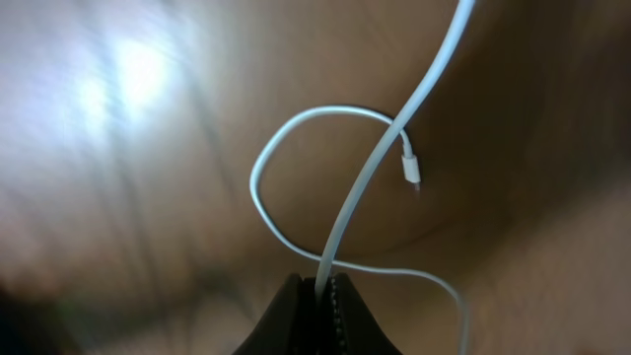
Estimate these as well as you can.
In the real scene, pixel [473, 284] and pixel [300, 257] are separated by 14.0 cm, point to point.
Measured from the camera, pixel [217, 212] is 21.3 cm away.
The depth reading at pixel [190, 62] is 16.7 cm.
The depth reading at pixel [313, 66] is 17.0 cm.
